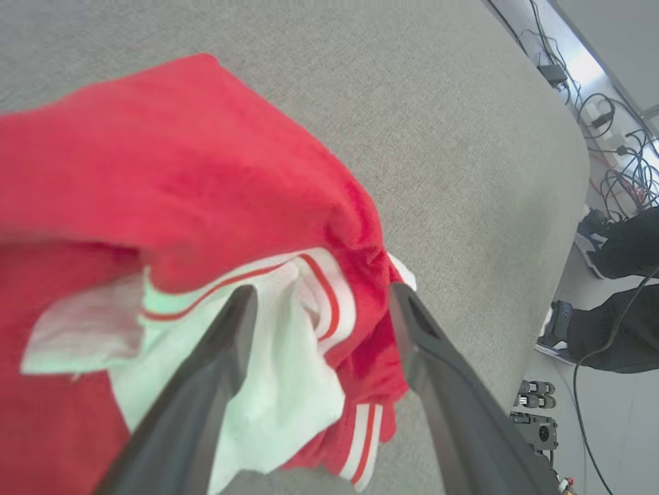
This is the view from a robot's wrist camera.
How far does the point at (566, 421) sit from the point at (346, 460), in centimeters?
approx. 78.2 cm
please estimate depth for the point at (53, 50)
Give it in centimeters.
approx. 18.6 cm
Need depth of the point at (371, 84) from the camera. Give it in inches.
approx. 10.7 in
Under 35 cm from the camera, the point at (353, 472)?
yep
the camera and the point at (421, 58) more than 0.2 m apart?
yep
